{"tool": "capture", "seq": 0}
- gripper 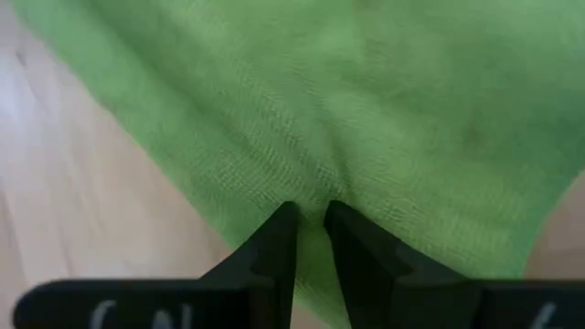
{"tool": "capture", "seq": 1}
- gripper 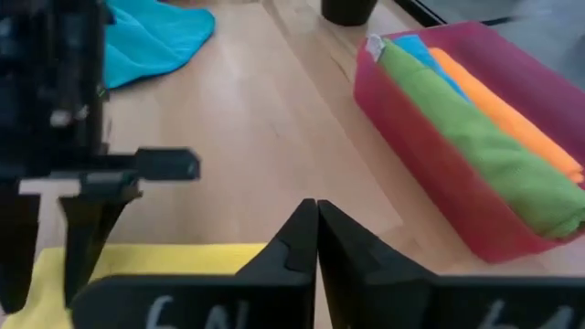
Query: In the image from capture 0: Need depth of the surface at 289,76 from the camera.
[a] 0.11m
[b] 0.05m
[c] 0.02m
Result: a
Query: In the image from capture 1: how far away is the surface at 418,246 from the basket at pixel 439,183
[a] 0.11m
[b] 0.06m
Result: b
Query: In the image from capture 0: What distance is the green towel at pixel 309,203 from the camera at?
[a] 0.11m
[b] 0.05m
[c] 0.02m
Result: a
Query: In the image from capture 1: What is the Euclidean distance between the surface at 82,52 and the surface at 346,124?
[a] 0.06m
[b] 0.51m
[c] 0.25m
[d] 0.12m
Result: c
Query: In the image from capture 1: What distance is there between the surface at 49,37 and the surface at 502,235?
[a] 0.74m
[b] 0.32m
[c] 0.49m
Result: b
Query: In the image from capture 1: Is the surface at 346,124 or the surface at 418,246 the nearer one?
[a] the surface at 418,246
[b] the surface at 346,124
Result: a
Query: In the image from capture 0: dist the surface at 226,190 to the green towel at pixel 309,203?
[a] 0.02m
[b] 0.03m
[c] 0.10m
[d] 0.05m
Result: b
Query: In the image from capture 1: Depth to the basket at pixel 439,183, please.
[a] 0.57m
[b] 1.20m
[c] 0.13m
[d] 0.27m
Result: d
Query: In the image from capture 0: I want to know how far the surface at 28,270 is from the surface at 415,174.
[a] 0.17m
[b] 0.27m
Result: a
